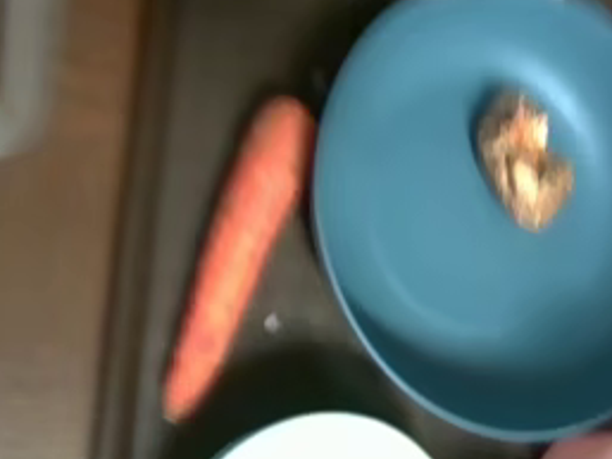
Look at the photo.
(1) Grasp planning: width of the orange carrot located at (270,170)?
Solution: About 24 millimeters.
(2) Tell me how long the orange carrot located at (270,170) is, end to end.
Solution: About 134 millimeters.
(3) For this image, determine the depth of the orange carrot located at (270,170).
Solution: About 314 millimeters.
